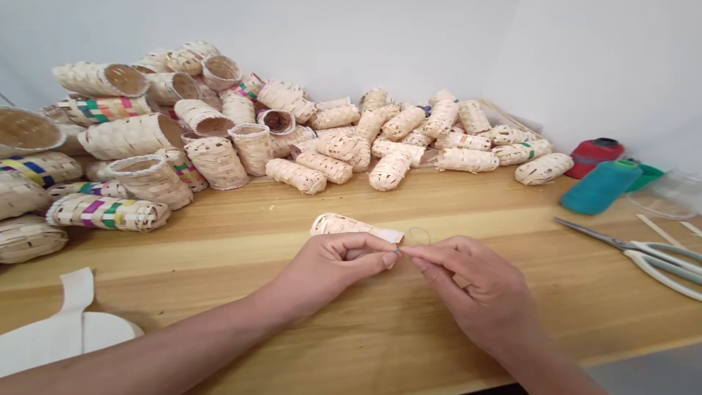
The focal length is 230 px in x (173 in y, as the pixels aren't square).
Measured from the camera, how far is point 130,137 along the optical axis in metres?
0.36

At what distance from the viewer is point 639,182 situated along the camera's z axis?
1.214 feet

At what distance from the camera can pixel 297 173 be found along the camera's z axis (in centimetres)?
38.7

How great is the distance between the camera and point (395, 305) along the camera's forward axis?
0.24 metres

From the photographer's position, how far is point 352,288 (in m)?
0.26

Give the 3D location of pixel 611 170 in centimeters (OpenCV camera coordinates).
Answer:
(34.9, -4.8, 29.1)

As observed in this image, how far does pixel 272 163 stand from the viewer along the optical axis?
0.42 metres

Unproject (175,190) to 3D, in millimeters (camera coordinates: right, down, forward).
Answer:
(-264, -16, 361)

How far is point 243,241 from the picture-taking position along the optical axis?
316mm

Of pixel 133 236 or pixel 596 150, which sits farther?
pixel 596 150

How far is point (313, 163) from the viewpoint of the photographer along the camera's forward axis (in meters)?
0.41

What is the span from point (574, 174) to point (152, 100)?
808mm

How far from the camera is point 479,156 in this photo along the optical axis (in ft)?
1.39

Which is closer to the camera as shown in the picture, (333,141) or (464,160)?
(333,141)

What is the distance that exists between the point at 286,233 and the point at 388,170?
206 millimetres

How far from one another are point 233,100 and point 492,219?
1.808 ft

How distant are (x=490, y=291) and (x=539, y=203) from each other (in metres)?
0.31

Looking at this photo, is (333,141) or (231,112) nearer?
(333,141)

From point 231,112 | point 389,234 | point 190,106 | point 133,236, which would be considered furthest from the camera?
point 231,112

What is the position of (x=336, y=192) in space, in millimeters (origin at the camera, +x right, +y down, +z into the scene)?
(-24, -13, 409)

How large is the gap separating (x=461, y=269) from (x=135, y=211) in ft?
1.29

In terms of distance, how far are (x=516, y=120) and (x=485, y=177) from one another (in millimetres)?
316

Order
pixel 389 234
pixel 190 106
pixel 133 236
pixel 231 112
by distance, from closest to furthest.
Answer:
pixel 389 234 < pixel 133 236 < pixel 190 106 < pixel 231 112
